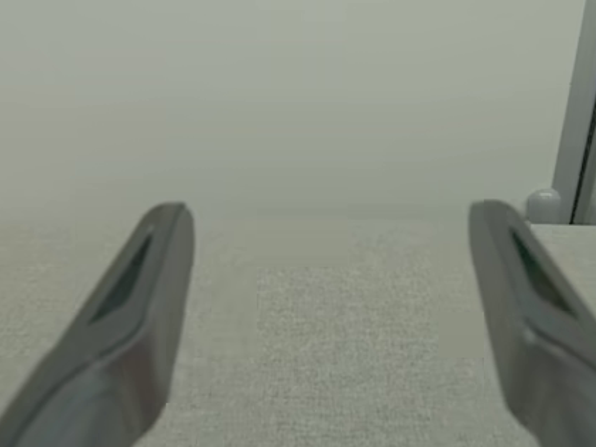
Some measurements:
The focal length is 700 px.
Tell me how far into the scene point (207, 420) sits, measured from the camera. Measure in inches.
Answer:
11.4in
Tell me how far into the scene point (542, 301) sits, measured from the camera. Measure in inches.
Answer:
3.4in
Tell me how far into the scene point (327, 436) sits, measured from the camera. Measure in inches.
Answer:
11.1in
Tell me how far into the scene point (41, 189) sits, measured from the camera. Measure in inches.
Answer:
31.7in
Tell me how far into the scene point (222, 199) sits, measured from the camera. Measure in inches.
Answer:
31.3in
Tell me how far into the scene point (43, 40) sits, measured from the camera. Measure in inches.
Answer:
28.5in
